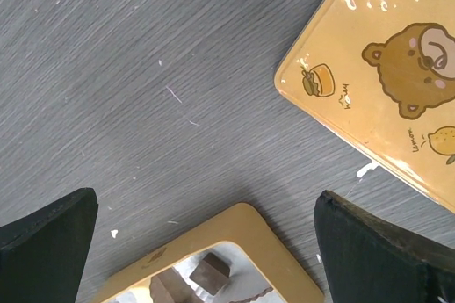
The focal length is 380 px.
What lateral offset separates the bear-print lid near <435, 62> from the gripper's fingertips? Spell it out.
thirteen centimetres to the right

Is the gripper going to be short of the bear-print lid near <435, 62> even after moving 14 centimetres in the direction it points?
no

